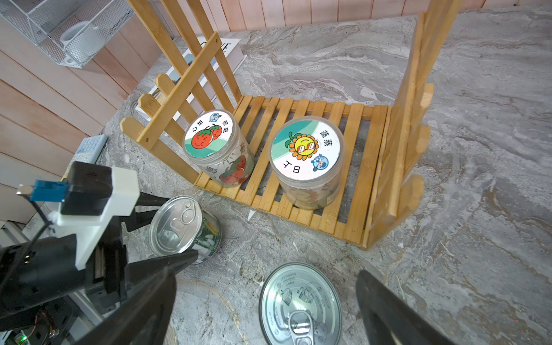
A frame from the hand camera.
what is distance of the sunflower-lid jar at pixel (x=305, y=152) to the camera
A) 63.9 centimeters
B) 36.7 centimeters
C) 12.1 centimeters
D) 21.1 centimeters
D
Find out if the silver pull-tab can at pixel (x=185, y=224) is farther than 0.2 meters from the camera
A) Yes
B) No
A
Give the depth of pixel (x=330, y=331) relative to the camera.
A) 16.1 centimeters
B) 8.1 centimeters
A
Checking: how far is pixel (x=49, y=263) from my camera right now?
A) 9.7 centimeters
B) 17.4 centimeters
B
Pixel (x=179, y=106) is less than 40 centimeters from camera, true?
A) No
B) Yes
B
